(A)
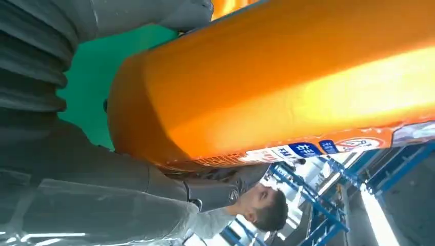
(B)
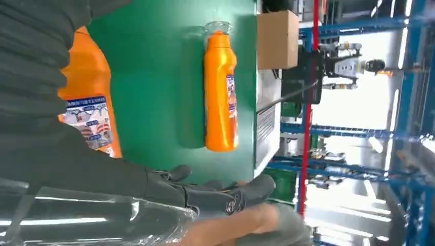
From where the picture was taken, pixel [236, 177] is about 29.7 inches away.
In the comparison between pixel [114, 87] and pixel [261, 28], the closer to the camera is pixel [114, 87].
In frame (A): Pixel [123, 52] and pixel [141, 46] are 1.1 inches apart.
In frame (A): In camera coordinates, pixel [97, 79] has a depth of 10.8 inches.
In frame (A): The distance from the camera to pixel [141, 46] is 11.6 inches.
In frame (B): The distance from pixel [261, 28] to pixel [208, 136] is 21.6 inches.
